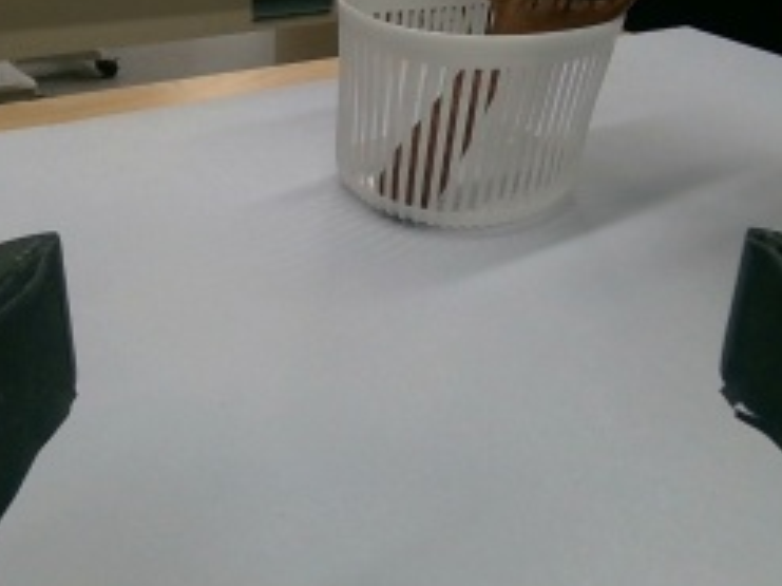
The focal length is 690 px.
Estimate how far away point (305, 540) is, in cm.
18.0
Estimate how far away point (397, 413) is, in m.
0.22
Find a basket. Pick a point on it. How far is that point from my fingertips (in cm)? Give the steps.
Where the fingertips would meet: pixel (386, 254), depth ≈ 11.2 cm
Basket: pixel (463, 102), depth ≈ 27.9 cm
Ahead = object depth − fingertip depth = 27.9 − 11.2 = 16.7 cm
Right of the fingertips ≈ 4.7 cm
Down from the fingertips ≈ -5.2 cm
Straight-line distance = √(ahead² + right² + down²) = √(16.7² + 4.7² + (-5.2)²) = 18.1 cm
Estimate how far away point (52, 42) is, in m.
1.36
